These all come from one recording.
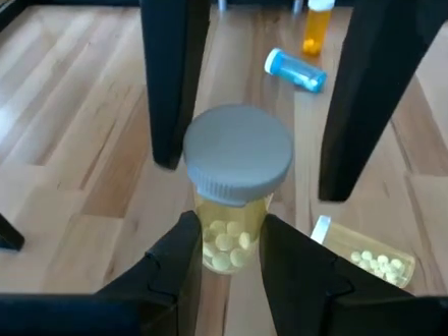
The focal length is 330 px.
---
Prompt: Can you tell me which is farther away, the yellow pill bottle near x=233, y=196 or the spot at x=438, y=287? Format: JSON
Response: {"result": "spot at x=438, y=287"}

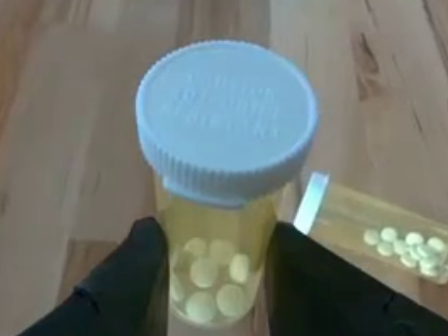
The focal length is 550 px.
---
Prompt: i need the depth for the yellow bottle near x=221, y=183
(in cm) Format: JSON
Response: {"result_cm": 7.9}

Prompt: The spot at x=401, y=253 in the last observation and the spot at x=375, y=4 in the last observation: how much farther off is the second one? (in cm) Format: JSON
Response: {"result_cm": 9.8}

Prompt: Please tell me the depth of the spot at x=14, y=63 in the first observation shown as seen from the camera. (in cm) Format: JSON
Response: {"result_cm": 40.1}

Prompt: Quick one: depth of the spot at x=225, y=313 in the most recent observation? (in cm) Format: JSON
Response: {"result_cm": 11.2}

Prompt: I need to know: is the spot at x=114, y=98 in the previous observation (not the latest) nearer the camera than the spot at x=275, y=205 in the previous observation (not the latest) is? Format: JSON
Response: {"result": false}

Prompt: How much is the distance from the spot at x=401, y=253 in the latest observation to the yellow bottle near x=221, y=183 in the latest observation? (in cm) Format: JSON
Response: {"result_cm": 17.1}

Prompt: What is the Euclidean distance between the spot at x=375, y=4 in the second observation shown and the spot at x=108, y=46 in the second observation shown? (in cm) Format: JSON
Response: {"result_cm": 15.9}

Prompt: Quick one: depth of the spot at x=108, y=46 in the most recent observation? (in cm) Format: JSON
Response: {"result_cm": 29.9}

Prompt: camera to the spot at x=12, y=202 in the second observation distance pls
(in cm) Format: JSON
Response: {"result_cm": 24.0}

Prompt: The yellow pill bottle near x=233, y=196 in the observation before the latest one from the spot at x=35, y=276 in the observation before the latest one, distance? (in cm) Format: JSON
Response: {"result_cm": 21.1}

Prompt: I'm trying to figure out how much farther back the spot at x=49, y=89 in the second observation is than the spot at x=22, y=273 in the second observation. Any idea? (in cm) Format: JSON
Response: {"result_cm": 5.7}

